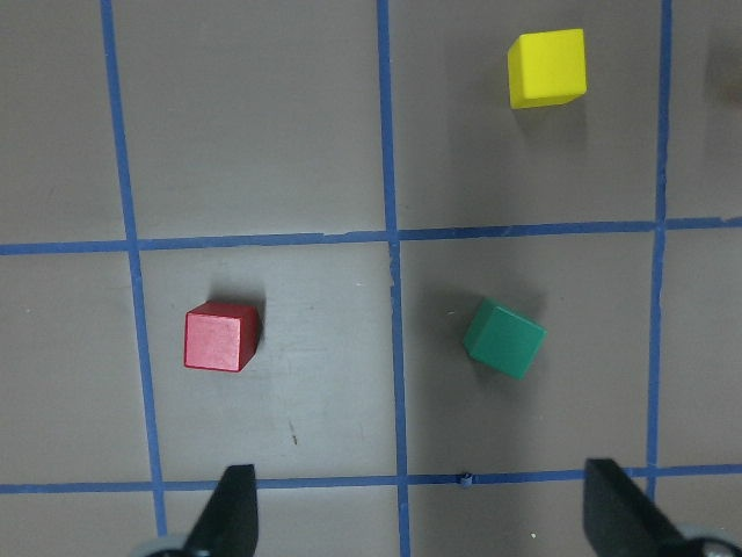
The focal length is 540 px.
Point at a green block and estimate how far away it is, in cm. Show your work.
Location: (504, 337)
Opposite edges: (489, 367), (516, 312)
Size in the image = √((516 - 489)² + (367 - 312)²) = 61 px
Actual size ≈ 5.2 cm
Distance from the camera = focal length · actual size / size in the image = 540 · 5.2 / 61 = 46.0 cm
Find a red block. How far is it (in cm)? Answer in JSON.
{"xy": [219, 337], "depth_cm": 45.3}
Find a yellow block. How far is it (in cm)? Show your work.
Location: (548, 67)
Opposite edges: (508, 72), (585, 66)
Size in the image = √((585 - 508)² + (72 - 66)²) = 77 px
Actual size ≈ 6.1 cm
Distance from the camera = focal length · actual size / size in the image = 540 · 6.1 / 77 = 42.8 cm
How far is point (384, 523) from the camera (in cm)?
53.0
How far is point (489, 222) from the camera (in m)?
0.484
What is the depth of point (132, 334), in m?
0.507
